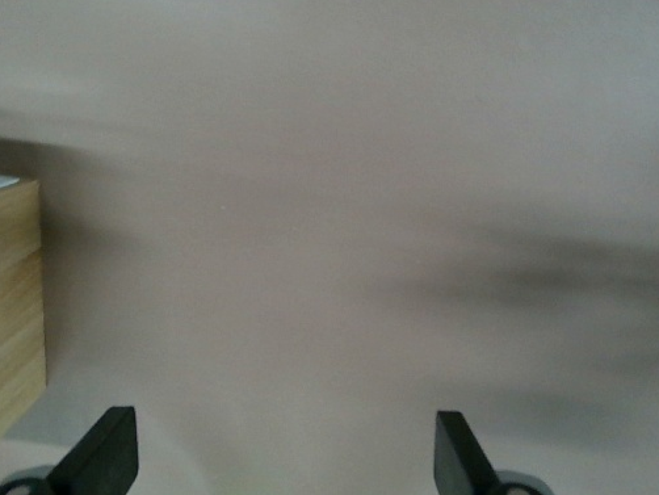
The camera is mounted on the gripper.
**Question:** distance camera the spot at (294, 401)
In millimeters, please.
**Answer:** Somewhere near 582 millimetres.

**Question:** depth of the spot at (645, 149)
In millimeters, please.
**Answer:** 473 millimetres, roughly.

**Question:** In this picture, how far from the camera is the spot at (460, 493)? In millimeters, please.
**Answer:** 126 millimetres from the camera.

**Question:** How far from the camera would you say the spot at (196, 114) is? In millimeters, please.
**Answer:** The spot at (196, 114) sits about 478 millimetres away.

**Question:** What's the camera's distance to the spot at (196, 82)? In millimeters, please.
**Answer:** The spot at (196, 82) sits about 467 millimetres away.

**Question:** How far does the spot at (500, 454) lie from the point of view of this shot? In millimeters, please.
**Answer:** Maybe 593 millimetres.

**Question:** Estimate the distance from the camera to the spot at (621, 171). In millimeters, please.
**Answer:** Somewhere near 481 millimetres.

